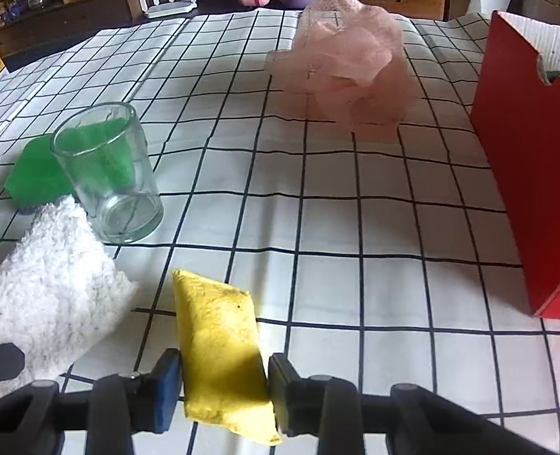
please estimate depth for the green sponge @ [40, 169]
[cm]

25.0 cm.

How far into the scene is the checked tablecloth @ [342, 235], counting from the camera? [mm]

232 mm.

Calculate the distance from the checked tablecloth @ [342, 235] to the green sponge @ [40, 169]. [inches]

8.6 in.

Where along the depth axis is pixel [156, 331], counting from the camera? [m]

0.194 m.

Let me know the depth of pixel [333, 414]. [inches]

3.3 in.

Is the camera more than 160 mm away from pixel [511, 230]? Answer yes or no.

Yes.

